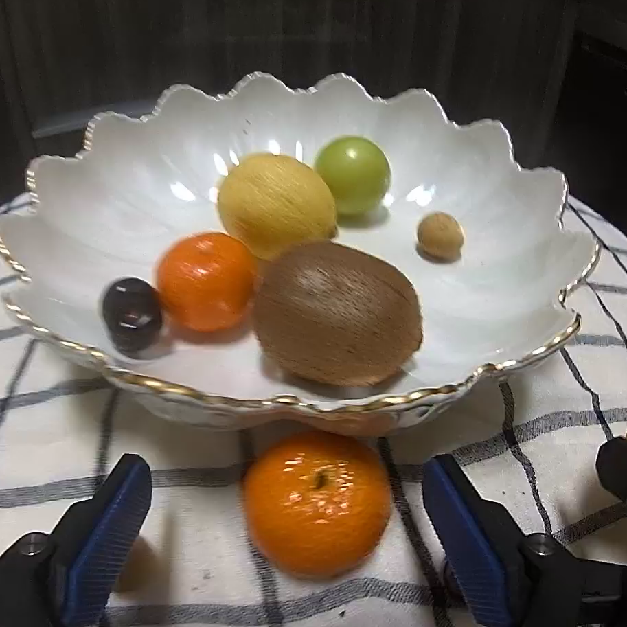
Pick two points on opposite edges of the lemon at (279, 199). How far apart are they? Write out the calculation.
Physical span ≈ 5.4 cm
Edge pixels: (222, 221), (325, 183)
Apparent span = sqrt((325 - 222)^2 + (221 - 183)^2) = 110 px
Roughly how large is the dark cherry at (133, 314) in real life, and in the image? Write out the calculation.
Physical span ≈ 2.9 cm
Edge pixels: (119, 279), (146, 347)
Apparent span = sqrt((146 - 119)^2 + (347 - 279)^2) = 73 px
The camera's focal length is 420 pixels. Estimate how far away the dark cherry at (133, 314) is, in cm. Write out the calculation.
Depth = focal length * physical span / apparent span = 420 * 2.9 / 73 = 16.7 cm
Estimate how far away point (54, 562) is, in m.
0.068
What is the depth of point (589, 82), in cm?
47.6
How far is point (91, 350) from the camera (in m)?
0.118
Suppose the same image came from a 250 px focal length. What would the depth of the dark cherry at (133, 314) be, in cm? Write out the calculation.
Depth = focal length * physical span / apparent span = 250 * 2.9 / 73 = 9.9 cm
